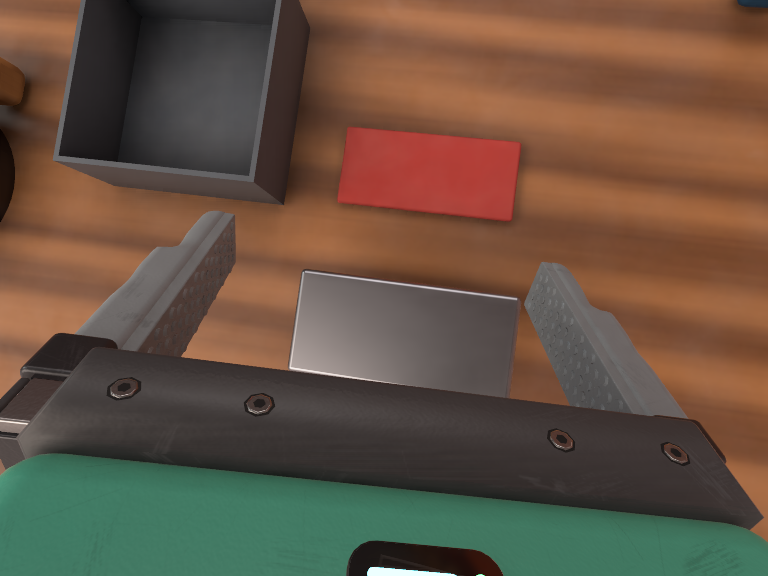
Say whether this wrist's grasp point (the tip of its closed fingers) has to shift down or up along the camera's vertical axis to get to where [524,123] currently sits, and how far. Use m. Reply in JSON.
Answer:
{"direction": "up", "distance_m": 0.093}

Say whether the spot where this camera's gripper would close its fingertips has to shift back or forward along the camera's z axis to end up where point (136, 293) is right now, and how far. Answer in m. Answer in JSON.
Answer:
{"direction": "back", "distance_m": 0.057}

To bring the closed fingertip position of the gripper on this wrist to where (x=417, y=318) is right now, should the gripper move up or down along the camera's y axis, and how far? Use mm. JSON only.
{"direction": "down", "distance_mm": 25}

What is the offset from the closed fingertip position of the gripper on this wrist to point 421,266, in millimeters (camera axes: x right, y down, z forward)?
(22, -4, 112)

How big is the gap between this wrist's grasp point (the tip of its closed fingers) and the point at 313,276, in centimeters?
7.8

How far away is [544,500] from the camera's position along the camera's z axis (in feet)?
0.22

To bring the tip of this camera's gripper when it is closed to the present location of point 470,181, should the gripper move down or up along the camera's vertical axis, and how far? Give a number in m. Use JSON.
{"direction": "up", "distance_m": 0.056}

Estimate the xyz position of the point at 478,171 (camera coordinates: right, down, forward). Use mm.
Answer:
(58, -72, 273)

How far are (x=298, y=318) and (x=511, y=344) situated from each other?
109 mm

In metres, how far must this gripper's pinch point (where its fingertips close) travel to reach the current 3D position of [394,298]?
0.07

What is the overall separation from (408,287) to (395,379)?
47mm

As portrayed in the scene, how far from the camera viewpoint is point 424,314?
225mm

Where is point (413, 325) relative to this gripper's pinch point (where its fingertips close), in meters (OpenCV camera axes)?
(0.013, 0.029, 0.061)

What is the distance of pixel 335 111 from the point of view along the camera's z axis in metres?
0.29

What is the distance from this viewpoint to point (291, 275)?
0.28 m

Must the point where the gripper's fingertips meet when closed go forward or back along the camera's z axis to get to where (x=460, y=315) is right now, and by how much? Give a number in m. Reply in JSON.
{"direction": "forward", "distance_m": 0.059}

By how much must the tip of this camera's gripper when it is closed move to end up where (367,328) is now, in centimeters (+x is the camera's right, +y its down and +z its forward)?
(-1.0, 3.1, 6.3)

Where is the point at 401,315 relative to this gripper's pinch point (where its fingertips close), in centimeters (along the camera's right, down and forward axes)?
(0.7, 2.4, 6.2)

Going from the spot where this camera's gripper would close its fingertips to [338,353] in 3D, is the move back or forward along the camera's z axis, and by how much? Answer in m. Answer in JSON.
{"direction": "forward", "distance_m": 0.064}

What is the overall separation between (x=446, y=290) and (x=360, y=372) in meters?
0.06
